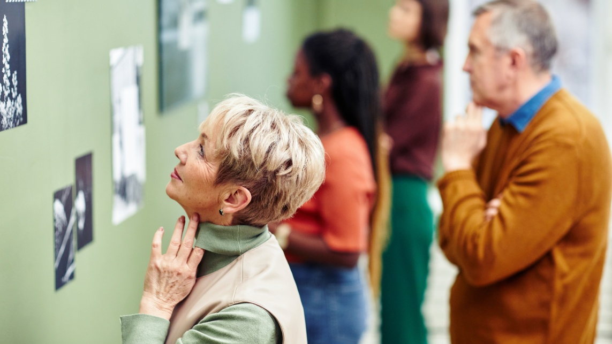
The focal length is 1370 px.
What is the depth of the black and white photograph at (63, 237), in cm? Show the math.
Opposite edges: (63, 188), (65, 283)
Physical size ≈ 18.3 cm
Apparent size = √((65 − 63)² + (283 − 188)²) = 95 px
Distance = focal length × physical size ÷ apparent size = 1370 × 18.3 ÷ 95 = 263.9 cm
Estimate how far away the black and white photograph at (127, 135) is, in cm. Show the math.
Opposite edges: (127, 46), (129, 217)
Physical size ≈ 36.7 cm
Apparent size = √((129 − 127)² + (217 − 46)²) = 171 px
Distance = focal length × physical size ÷ apparent size = 1370 × 36.7 ÷ 171 = 294.0 cm
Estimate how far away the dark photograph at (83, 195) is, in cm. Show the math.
Opposite edges: (83, 155), (84, 246)
Physical size ≈ 18.0 cm
Apparent size = √((84 − 83)² + (246 − 155)²) = 91 px
Distance = focal length × physical size ÷ apparent size = 1370 × 18.0 ÷ 91 = 271.0 cm
